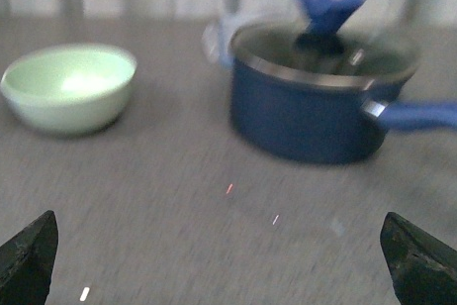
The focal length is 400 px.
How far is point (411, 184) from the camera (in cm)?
33.9
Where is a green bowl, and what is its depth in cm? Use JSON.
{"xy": [69, 89], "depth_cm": 46.6}
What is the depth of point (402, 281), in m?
0.091
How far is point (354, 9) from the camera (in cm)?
33.3
